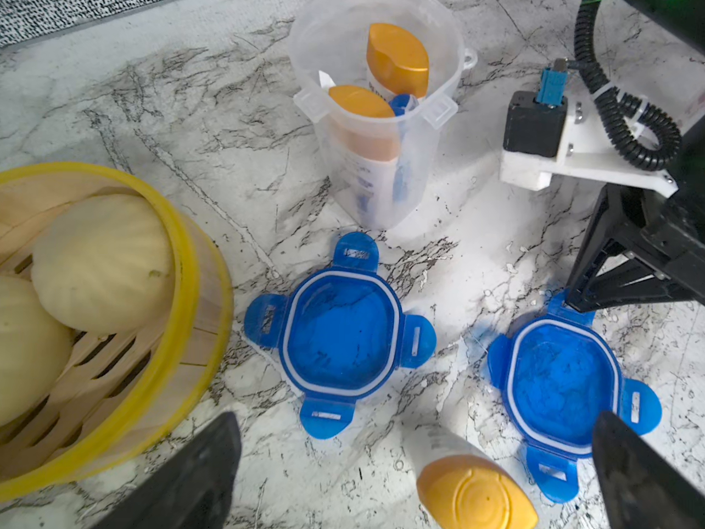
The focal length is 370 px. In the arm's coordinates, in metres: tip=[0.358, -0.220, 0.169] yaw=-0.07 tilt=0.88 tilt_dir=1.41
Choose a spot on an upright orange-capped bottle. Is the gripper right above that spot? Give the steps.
Upright orange-capped bottle: pixel (475, 501)
Spot straight below the gripper: (384, 404)
Gap right in the picture ≈ 0.028 m
Gap up in the picture ≈ -0.025 m
Picture right, in the arm's axes = (cos(yaw), sin(yaw)) = (cos(-0.07), sin(-0.07)) = (0.998, -0.070)
Picture up, in the arm's axes = (-sin(yaw), cos(yaw)) = (0.070, 0.998)
Move = gap right × picture right + gap up × picture up = 0.028 × (0.998, -0.070) + (-0.025) × (0.070, 0.998) = (0.026, -0.027) m
New position = tip + move = (0.358, -0.220) + (0.026, -0.027) = (0.384, -0.247) m
Distance to move = √(0.026² + (-0.027)²) = 0.037 m
Lined up (within 0.02 m)? 0.037 ≥ 0.02, so no
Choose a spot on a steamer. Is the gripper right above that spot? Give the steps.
Steamer: pixel (189, 283)
Spot straight below the gripper: (384, 404)
Gap right in the picture ≈ -0.109 m
Gap up in the picture ≈ 0.058 m
Picture right, in the arm's axes = (cos(yaw), sin(yaw)) = (cos(-0.07), sin(-0.07)) = (0.998, -0.070)
Picture up, in the arm's axes = (-sin(yaw), cos(yaw)) = (0.070, 0.998)
Move = gap right × picture right + gap up × picture up = -0.109 × (0.998, -0.070) + 0.058 × (0.070, 0.998) = (-0.105, 0.066) m
New position = tip + move = (0.358, -0.220) + (-0.105, 0.066) = (0.253, -0.154) m
Distance to move = √((-0.105)² + 0.066²) = 0.124 m
Lined up (within 0.02 m)? 0.124 ≥ 0.02, so no
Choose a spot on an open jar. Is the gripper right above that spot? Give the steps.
Open jar: pixel (448, 56)
Spot straight below the gripper: (384, 404)
Gap right in the picture ≈ 0.025 m
Gap up in the picture ≈ 0.150 m
Picture right, in the arm's axes = (cos(yaw), sin(yaw)) = (cos(-0.07), sin(-0.07)) = (0.998, -0.070)
Picture up, in the arm's axes = (-sin(yaw), cos(yaw)) = (0.070, 0.998)
Move = gap right × picture right + gap up × picture up = 0.025 × (0.998, -0.070) + 0.150 × (0.070, 0.998) = (0.035, 0.148) m
New position = tip + move = (0.358, -0.220) + (0.035, 0.148) = (0.393, -0.072) m
Distance to move = √(0.035² + 0.148²) = 0.152 m
Lined up (within 0.02 m)? 0.152 ≥ 0.02, so no
